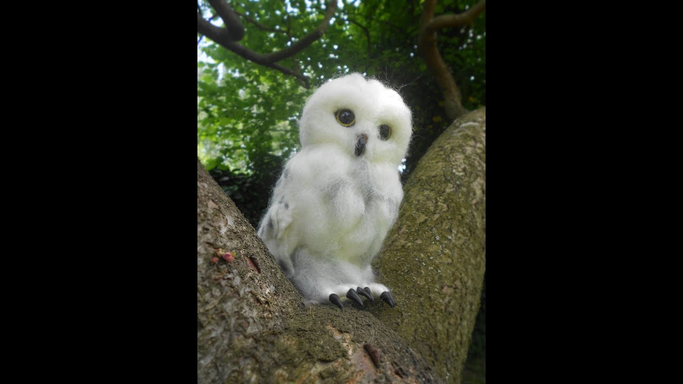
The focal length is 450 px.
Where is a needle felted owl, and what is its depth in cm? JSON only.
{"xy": [340, 190], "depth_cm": 37.0}
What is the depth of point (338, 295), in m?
0.359
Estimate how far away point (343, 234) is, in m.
0.377
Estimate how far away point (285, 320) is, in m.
0.297
